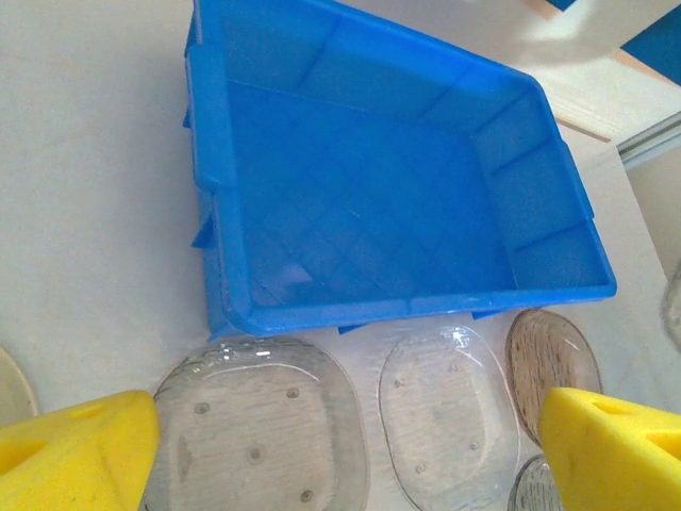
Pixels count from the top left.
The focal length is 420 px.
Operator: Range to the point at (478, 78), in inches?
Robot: around 16.3 inches
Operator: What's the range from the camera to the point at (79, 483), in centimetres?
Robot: around 6.9 centimetres
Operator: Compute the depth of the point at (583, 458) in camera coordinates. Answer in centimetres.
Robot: around 7.8 centimetres
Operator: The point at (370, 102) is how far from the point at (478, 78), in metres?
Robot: around 0.109 metres
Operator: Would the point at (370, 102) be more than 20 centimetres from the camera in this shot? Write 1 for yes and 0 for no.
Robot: 1
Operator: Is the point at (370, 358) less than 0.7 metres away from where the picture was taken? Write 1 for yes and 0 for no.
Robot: 1
